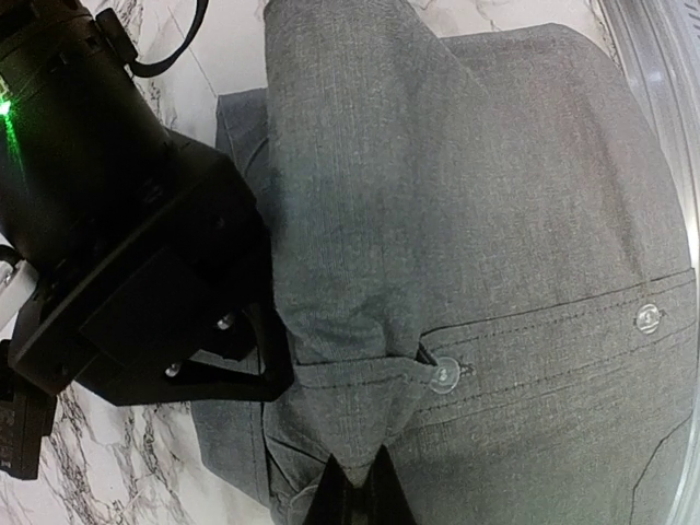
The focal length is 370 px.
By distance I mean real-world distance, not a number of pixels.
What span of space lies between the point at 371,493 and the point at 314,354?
0.05 meters

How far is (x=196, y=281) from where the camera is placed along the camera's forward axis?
0.08 meters

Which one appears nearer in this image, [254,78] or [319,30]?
[319,30]

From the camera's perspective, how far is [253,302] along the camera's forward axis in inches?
4.10

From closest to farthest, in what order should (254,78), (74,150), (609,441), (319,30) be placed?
1. (74,150)
2. (319,30)
3. (609,441)
4. (254,78)

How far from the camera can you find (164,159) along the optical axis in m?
0.09

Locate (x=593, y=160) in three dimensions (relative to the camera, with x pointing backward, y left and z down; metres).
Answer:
(-0.158, -0.122, -0.057)

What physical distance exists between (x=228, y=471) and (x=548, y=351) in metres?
0.18

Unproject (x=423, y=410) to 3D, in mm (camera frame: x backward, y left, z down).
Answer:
(-147, -28, 60)

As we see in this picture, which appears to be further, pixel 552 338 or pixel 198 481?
pixel 198 481

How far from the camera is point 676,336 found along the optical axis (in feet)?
0.47

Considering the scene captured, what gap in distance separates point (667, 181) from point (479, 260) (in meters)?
0.14

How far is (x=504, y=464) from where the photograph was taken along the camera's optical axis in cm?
14.8

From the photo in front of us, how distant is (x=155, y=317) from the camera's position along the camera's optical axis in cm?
7.6

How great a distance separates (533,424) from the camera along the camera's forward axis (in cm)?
14.8

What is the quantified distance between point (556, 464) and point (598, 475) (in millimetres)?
34

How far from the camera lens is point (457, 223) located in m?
0.16
